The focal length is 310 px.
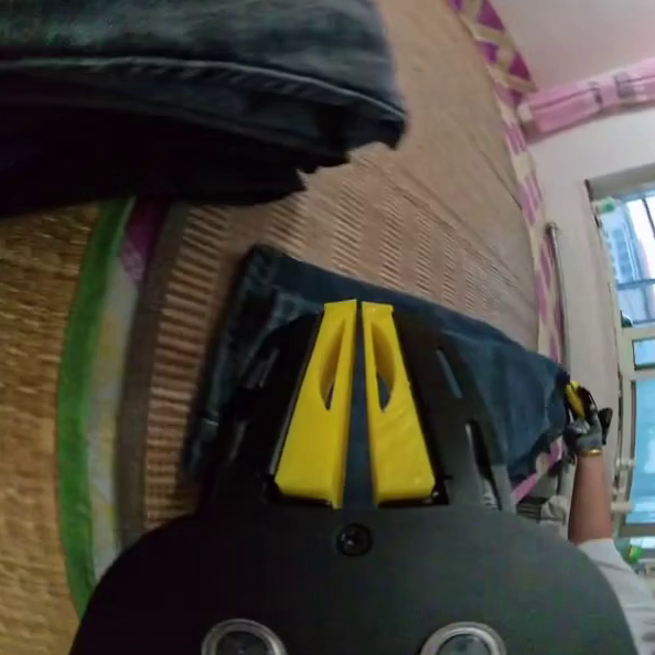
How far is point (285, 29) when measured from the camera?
97 mm

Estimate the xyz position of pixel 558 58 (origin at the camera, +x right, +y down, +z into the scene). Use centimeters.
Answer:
(132.0, -156.9, 104.5)

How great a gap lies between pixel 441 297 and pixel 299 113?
318mm

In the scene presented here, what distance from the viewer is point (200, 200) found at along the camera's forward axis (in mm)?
189

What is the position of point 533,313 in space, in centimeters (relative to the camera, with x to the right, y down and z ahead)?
(58.0, -3.0, 76.0)

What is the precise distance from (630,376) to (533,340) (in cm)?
97.3

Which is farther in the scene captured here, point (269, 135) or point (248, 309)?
point (248, 309)

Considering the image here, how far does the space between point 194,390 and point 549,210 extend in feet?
6.140

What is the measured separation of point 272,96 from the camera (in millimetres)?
127

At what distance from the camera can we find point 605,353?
1073 mm

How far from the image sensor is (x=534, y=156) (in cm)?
143.4

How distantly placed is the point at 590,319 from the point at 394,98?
5.113 ft

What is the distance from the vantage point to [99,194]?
0.134m

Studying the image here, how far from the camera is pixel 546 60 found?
3.593ft

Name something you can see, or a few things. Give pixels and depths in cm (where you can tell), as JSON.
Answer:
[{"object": "dark blue jeans", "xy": [492, 380]}, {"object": "woven mat", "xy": [426, 204], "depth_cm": 40.0}]

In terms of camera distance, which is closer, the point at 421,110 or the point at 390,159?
the point at 390,159

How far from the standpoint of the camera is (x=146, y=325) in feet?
0.546

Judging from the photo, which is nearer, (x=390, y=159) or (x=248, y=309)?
(x=248, y=309)
